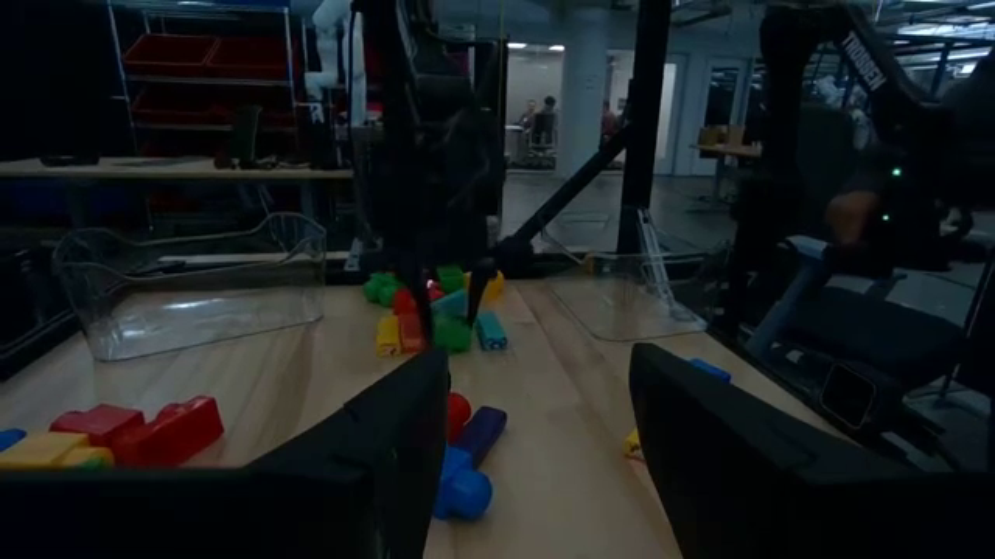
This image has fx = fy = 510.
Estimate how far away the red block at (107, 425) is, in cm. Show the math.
Physical size ≈ 5.9 cm
Edges: (50, 425), (139, 425)
Size in the image = 139 - 50 = 89 px
Depth = focal length × physical size / size in the image = 510 × 5.9 / 89 = 33.8 cm
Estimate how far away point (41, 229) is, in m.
3.101
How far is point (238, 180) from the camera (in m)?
2.686
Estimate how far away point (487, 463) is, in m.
0.372
